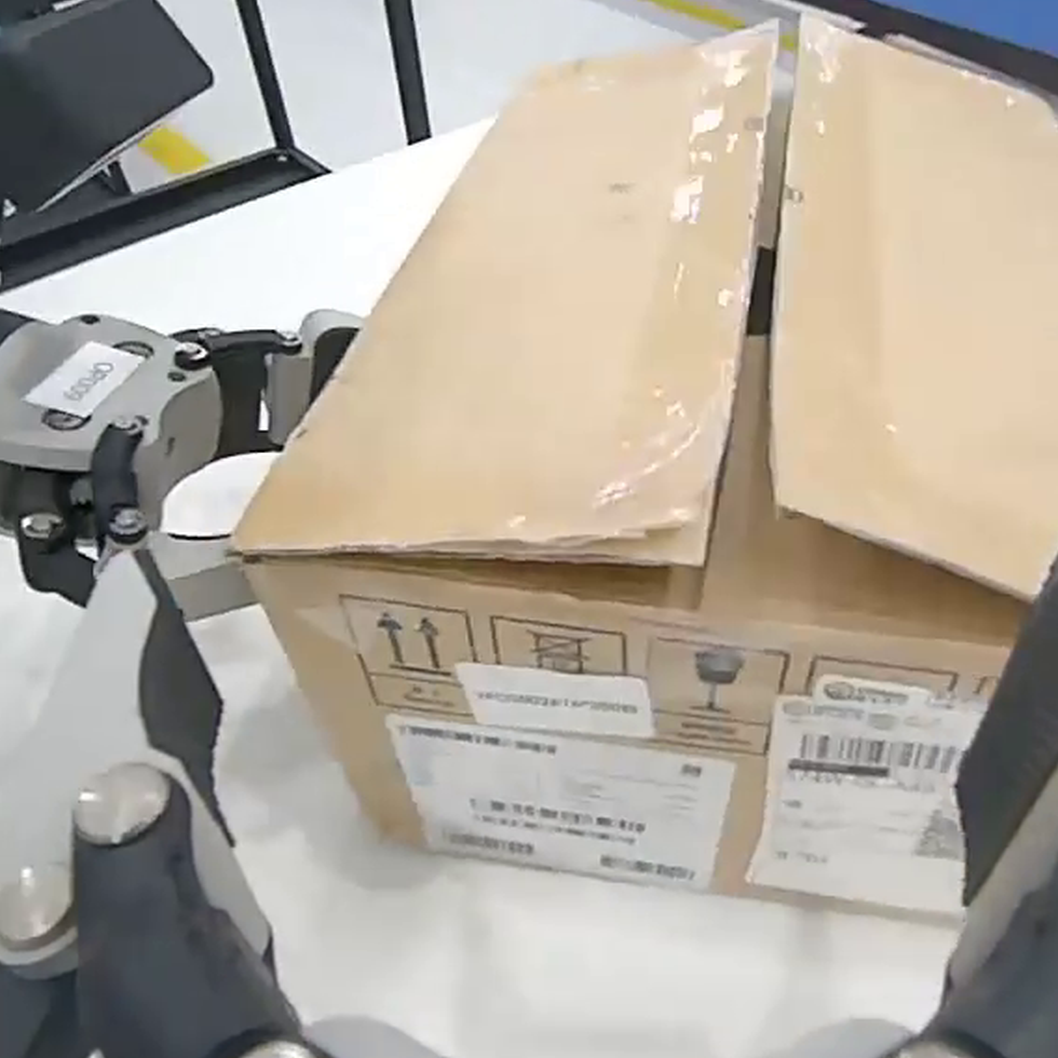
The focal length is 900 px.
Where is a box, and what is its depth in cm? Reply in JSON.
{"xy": [645, 559], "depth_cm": 20.0}
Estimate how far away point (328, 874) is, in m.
0.322
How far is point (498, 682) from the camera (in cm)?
24.1
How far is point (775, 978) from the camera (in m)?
0.297
